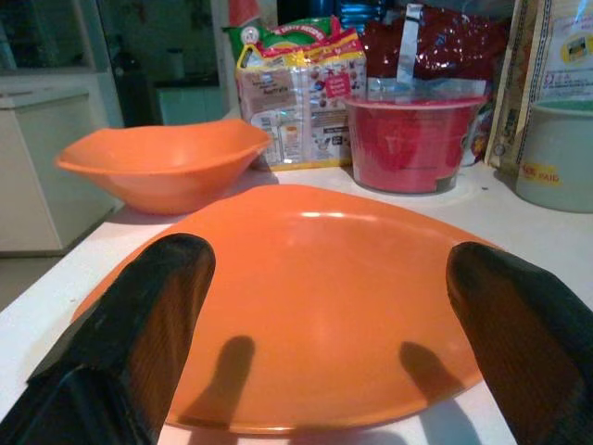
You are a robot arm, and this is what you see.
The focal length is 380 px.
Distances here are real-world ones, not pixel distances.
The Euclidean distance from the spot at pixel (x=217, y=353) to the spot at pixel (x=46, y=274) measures 0.157 m.
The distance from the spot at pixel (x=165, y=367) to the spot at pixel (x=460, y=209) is 0.311 m.
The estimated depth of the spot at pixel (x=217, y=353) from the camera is 0.174 m.
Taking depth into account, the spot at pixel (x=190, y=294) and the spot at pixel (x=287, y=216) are 0.222 m apart.
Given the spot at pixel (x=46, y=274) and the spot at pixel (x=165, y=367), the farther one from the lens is the spot at pixel (x=46, y=274).
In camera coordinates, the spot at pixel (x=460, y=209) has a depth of 0.329 m.
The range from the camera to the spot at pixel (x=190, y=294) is 0.086 m.
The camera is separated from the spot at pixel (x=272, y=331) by 0.193 m.
